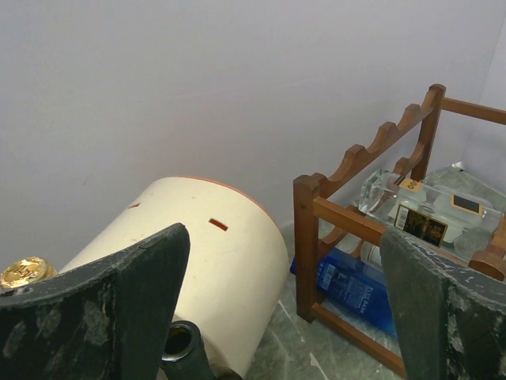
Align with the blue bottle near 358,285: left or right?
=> Right
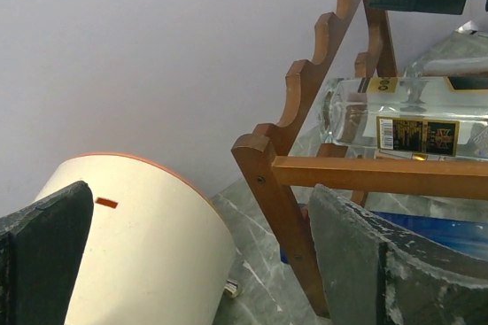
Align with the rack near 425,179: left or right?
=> Right
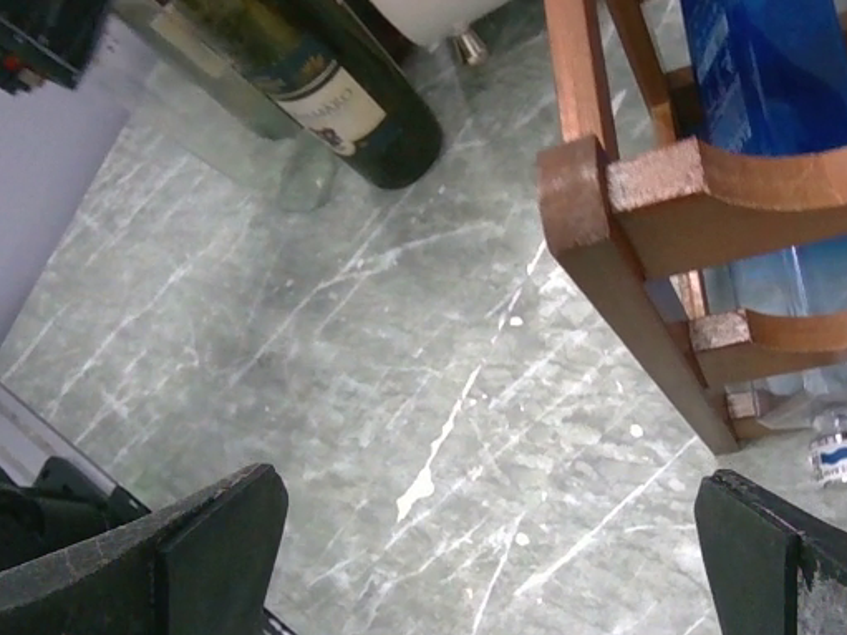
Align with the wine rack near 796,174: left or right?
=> Right
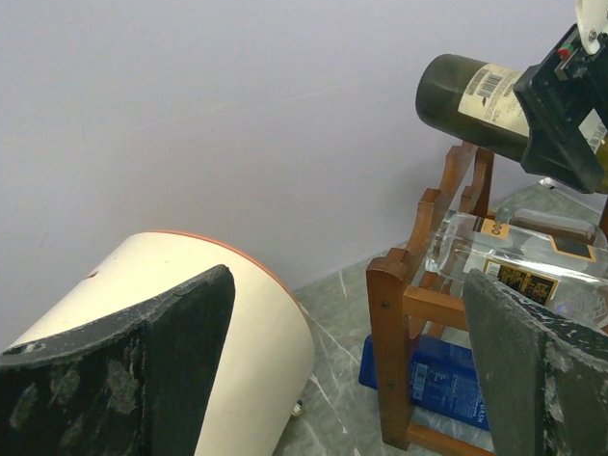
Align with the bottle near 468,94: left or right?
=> Right
